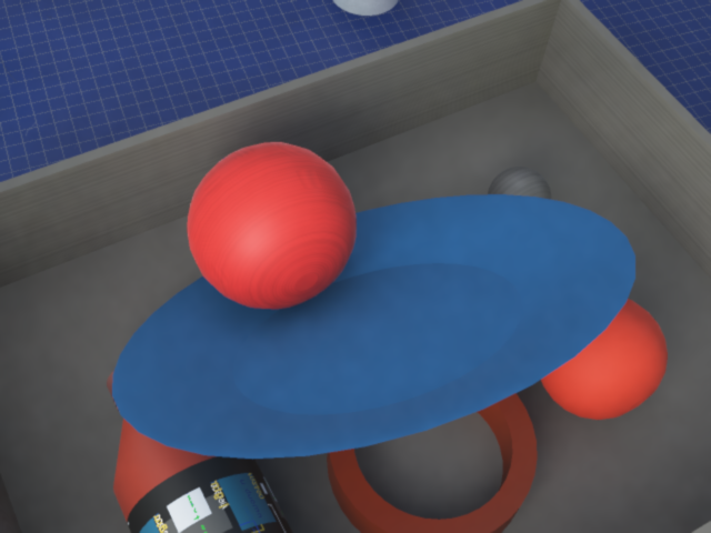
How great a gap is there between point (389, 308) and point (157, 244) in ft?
0.51

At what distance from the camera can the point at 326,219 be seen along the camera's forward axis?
425 millimetres

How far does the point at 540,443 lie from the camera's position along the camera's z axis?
464 mm

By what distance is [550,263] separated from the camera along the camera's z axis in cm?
42.2

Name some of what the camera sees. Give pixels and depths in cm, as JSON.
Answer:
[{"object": "plate", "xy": [381, 332], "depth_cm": 41.6}]

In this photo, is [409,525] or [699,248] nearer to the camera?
[409,525]

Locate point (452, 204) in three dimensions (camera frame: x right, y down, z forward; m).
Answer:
(0.053, -0.034, 0.500)

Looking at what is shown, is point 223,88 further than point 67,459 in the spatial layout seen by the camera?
Yes

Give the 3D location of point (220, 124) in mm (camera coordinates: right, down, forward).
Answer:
(-71, -75, 484)

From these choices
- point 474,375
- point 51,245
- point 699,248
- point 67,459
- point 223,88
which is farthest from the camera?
point 223,88

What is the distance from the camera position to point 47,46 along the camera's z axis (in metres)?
0.60

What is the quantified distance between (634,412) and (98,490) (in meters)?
0.27

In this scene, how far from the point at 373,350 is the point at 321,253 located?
0.181 ft

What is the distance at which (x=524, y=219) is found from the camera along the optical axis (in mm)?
463

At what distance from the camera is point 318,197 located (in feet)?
1.39

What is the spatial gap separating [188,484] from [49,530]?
9.2 centimetres

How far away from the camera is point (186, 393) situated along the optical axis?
39.4cm

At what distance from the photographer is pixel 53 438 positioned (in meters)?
0.45
